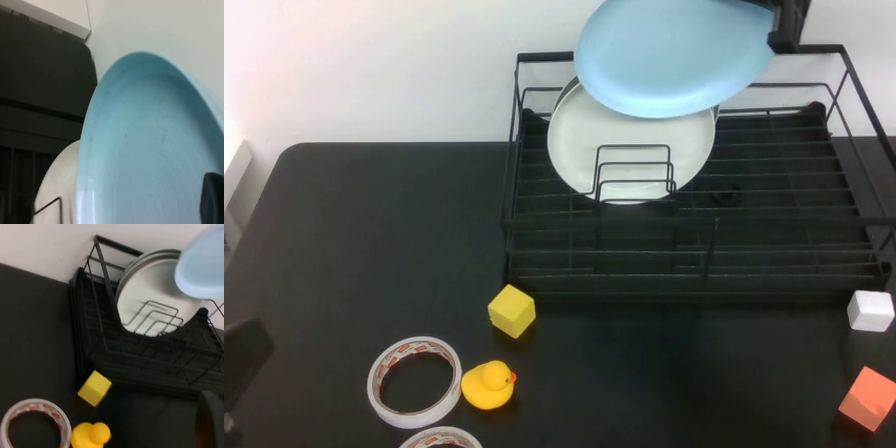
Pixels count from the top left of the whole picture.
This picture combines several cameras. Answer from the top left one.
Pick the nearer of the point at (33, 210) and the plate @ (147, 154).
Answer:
plate @ (147, 154)
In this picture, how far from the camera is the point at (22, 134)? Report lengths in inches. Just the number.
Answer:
17.4
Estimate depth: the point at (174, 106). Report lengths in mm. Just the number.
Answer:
178
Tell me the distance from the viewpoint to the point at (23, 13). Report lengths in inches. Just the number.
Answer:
28.1
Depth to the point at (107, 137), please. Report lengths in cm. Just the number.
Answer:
25.1
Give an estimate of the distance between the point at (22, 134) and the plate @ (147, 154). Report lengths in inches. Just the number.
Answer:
11.2
